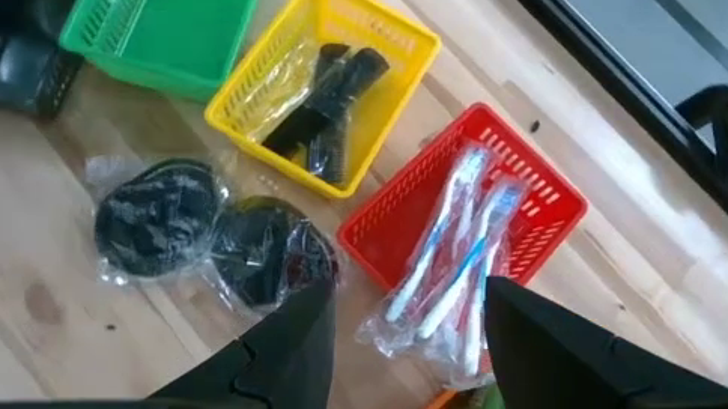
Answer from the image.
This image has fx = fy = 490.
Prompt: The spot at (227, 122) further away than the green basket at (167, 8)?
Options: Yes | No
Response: No

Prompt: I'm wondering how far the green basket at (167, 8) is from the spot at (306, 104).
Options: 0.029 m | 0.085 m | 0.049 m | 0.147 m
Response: 0.147 m

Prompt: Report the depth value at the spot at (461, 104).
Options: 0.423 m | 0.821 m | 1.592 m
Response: 0.423 m

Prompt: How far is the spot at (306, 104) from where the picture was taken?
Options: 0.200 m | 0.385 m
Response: 0.385 m

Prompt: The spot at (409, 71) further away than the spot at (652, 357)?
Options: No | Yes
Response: Yes

